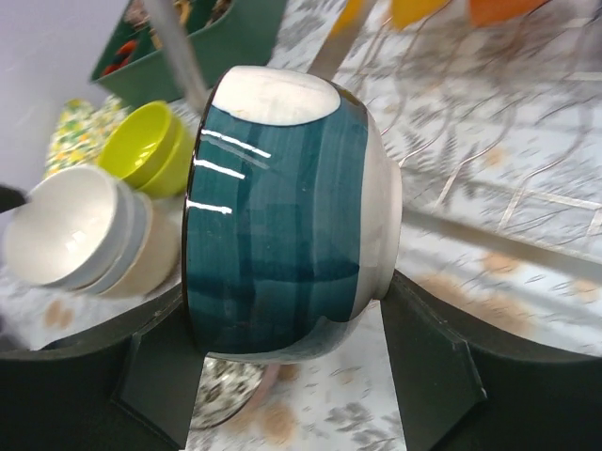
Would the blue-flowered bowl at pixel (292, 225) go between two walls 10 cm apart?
Yes.

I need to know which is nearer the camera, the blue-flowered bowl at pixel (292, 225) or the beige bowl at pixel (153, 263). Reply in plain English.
The blue-flowered bowl, it seems.

